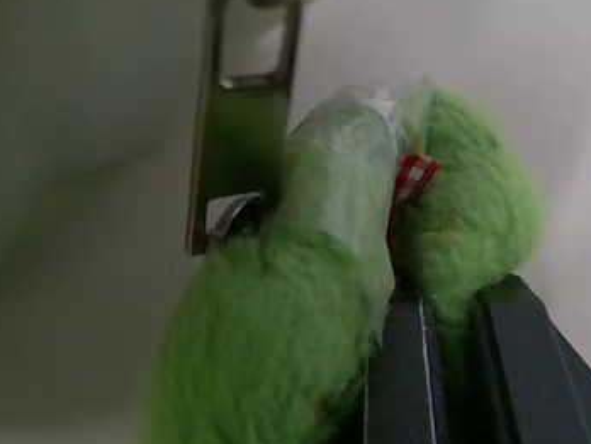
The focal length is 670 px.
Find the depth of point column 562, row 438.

Around 0.059 m.

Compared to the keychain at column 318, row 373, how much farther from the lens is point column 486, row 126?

The gap is 0.034 m.

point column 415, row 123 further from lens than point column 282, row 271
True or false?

True.

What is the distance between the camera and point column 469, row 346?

0.072 m.

